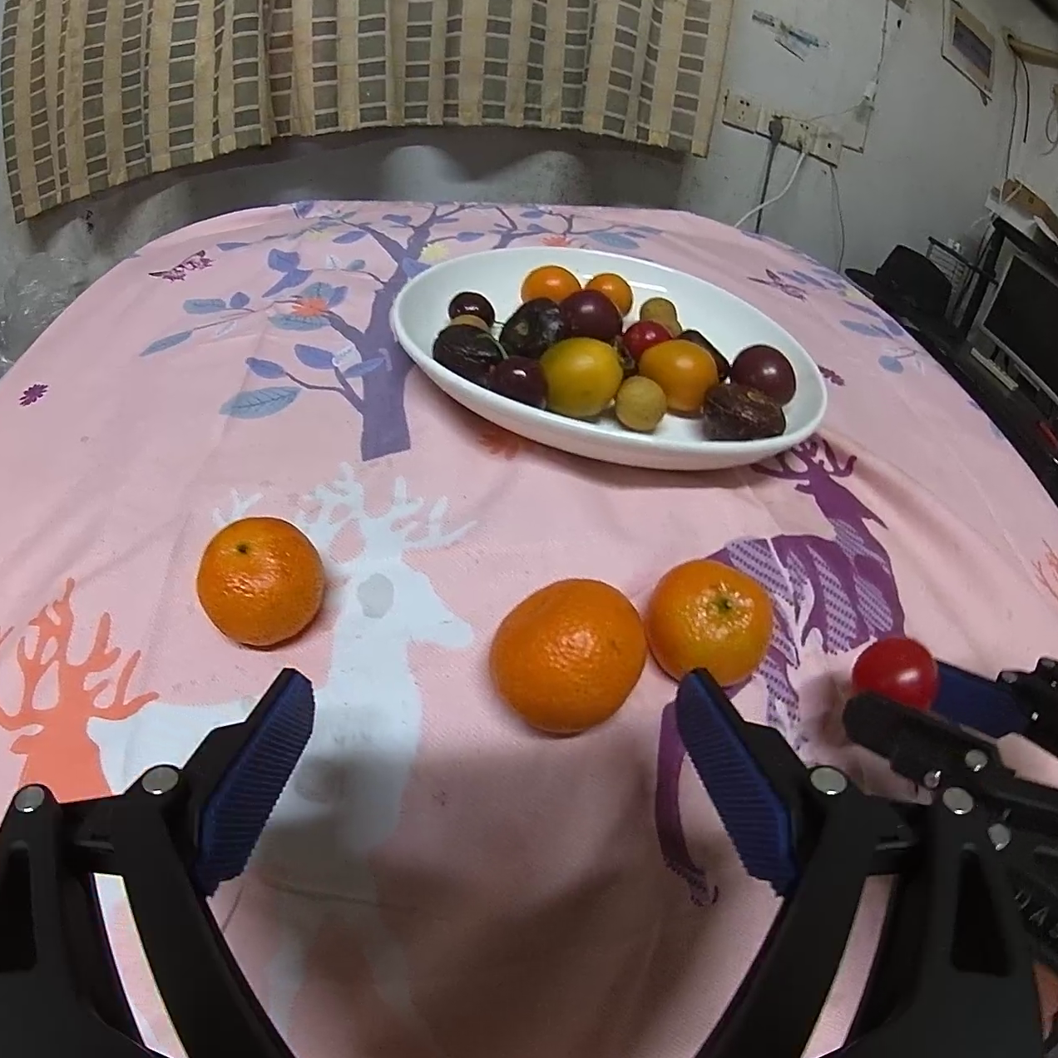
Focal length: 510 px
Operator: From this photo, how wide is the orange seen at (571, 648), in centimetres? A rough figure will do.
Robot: Maybe 4 cm.
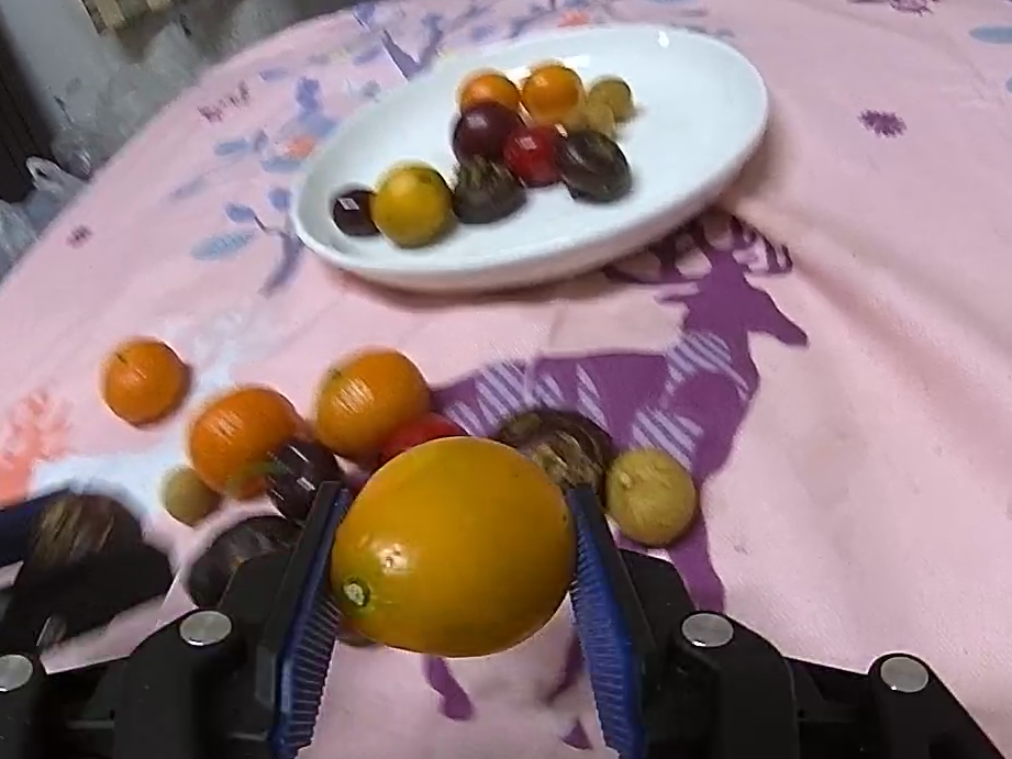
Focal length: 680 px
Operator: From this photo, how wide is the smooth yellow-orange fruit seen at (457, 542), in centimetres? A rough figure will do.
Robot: Maybe 4 cm.
